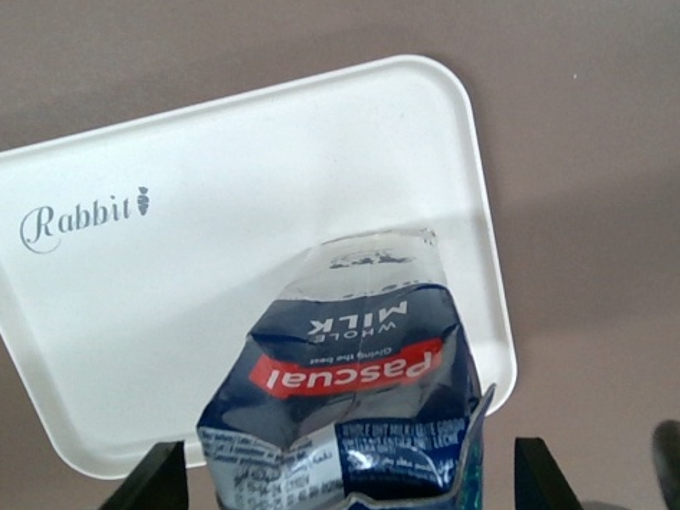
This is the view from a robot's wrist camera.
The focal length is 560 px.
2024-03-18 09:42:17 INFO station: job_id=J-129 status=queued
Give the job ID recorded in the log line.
The job ID is J-129.

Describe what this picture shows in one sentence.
A crumpled blue and white Pascual whole milk carton sits between dark gripper fingers, over a white tray marked "Rabbit" on a brownish surface.

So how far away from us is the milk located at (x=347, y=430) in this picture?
12.6 cm

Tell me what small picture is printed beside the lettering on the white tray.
A small grey carrot is printed next to the lettering.

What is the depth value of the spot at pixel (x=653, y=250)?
30.2 cm

